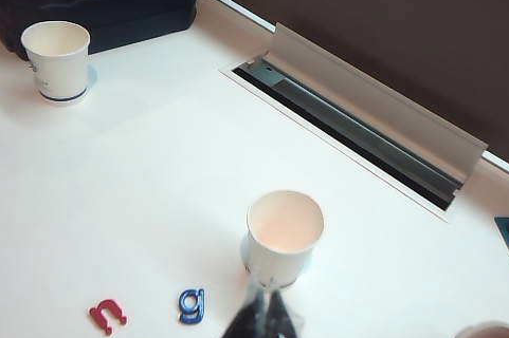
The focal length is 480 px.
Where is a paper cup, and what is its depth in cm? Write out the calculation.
Pixel: (55, 44)
Edge pixels: (55, 21), (55, 101)
Size in the image = 101 - 21 = 80 px
Actual size ≈ 9.8 cm
Depth = focal length · actual size / size in the image = 480 · 9.8 / 80 = 58.8 cm
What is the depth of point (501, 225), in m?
0.612
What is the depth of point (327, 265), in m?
0.514
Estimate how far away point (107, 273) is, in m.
0.455
